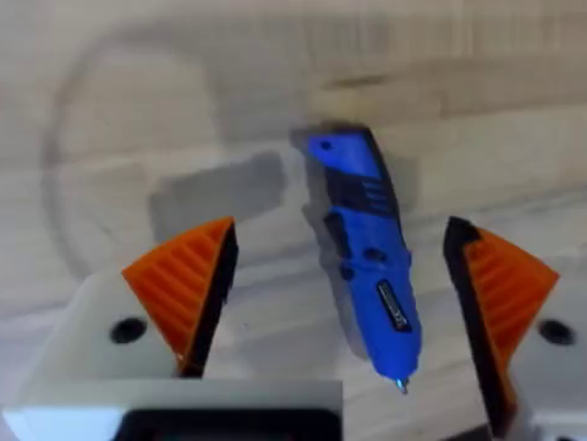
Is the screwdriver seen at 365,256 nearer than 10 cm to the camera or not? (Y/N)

N

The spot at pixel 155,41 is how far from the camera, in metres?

It's roughly 0.269 m from the lens.

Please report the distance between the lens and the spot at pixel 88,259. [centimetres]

Around 28.7 cm.

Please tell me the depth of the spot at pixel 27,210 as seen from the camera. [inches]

It's about 10.7 in away.

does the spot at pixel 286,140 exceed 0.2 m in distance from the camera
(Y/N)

Y

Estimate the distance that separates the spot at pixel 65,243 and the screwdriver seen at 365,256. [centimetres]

About 18.6 cm, straight-line.

